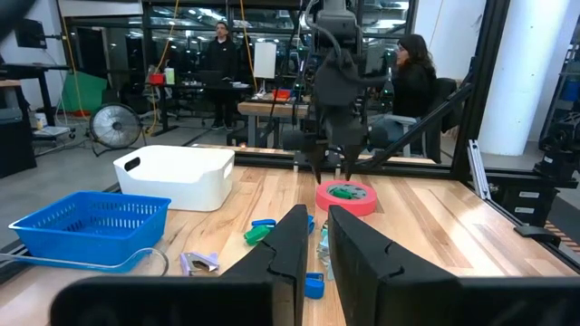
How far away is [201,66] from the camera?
425.1cm

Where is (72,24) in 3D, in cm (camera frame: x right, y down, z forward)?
(-339.5, -218.0, 448.2)

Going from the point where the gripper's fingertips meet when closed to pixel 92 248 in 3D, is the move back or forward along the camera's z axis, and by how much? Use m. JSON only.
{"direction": "forward", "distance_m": 0.235}

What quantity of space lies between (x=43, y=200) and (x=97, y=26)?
3.448 metres

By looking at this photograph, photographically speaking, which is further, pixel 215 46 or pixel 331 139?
pixel 215 46

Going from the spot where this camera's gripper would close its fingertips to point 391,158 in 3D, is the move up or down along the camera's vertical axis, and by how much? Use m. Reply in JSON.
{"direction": "up", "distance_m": 0.039}

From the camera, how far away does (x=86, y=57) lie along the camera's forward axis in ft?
15.056

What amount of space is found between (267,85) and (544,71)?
3295mm

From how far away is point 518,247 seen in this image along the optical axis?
1.501 feet

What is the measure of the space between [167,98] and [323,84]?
15.155 feet

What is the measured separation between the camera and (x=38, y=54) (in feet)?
11.593

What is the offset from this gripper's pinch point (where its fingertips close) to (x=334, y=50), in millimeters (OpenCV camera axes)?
(50, -181, 301)

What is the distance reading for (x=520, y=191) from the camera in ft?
2.409

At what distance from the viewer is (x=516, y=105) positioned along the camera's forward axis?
346.5 centimetres

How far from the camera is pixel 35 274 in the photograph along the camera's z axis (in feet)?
1.155

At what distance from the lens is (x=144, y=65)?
4558mm

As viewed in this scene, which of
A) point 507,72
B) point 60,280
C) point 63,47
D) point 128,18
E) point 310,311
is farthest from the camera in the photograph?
point 128,18

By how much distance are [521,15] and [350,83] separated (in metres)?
4.019

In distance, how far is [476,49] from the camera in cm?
66.4

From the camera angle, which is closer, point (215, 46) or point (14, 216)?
point (14, 216)

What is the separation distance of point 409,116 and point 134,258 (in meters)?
2.202

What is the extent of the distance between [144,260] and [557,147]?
3.018 feet

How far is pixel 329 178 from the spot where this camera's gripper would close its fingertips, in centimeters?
60.8

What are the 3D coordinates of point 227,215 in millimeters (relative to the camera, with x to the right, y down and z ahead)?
(-114, 88, 515)

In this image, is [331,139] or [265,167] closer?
[331,139]

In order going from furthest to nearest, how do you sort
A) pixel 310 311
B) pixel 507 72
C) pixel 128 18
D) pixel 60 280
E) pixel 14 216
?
pixel 128 18 → pixel 507 72 → pixel 14 216 → pixel 60 280 → pixel 310 311

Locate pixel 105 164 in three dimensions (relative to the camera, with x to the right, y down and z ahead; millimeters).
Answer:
(-2047, -17, 3200)
